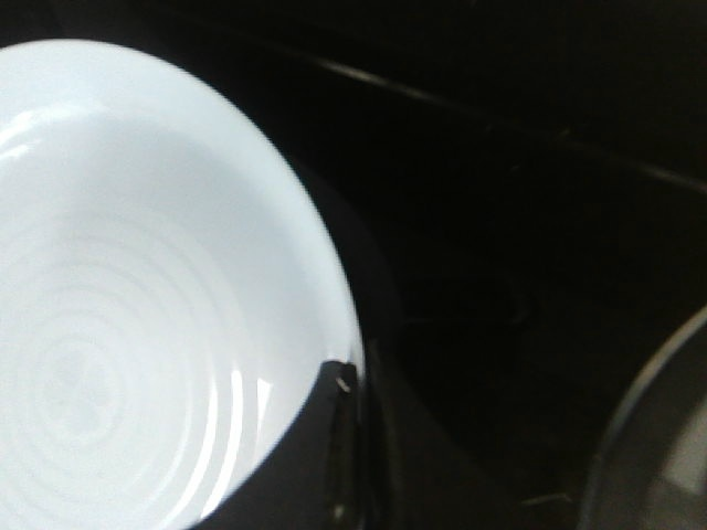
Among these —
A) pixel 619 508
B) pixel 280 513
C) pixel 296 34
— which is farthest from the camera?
pixel 296 34

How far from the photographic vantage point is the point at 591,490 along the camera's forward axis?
0.445 ft

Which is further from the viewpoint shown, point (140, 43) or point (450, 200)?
point (140, 43)

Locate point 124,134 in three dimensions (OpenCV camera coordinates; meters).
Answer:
(-0.057, -0.030, 0.138)

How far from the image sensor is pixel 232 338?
0.13 metres

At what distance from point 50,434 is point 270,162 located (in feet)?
0.30

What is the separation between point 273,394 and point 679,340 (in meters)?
0.10

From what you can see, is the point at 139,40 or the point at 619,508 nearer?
the point at 619,508

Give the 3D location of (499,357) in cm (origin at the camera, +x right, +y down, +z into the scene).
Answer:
(4.2, 2.9, 15.3)

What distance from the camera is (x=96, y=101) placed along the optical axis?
0.446 feet

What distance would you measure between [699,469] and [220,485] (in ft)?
0.37

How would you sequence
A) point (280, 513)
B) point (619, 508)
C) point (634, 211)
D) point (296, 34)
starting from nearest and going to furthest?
point (280, 513)
point (619, 508)
point (634, 211)
point (296, 34)

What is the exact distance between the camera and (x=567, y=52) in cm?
15.9

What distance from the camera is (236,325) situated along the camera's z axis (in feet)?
0.44

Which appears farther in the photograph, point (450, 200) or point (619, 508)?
point (450, 200)

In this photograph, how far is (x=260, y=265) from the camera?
0.13 m

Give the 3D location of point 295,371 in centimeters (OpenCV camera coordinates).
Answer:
(-1.3, 2.8, 12.7)

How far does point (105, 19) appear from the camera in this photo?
191mm

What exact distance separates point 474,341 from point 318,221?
2.44 inches

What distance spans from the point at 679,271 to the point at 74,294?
16.0 centimetres

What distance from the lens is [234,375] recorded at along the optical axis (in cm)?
13.4

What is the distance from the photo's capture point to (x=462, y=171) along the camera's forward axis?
16.1cm

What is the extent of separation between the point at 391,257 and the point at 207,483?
0.08 metres
